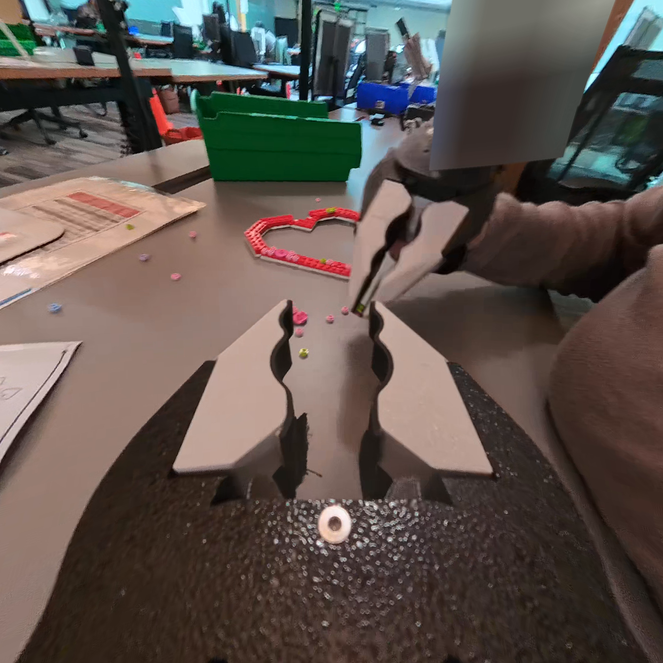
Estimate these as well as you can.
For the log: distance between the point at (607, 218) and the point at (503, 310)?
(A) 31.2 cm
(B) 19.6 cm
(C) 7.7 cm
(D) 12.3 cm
(D)

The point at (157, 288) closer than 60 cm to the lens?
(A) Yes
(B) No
(A)

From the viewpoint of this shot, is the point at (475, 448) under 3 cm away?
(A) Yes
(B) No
(B)

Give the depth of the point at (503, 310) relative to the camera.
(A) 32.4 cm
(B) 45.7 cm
(A)

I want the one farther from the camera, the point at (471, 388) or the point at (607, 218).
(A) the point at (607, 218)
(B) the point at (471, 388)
(A)

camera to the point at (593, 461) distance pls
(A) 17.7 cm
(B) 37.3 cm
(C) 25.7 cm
(A)

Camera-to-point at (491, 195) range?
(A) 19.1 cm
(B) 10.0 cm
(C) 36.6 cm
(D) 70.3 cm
(A)

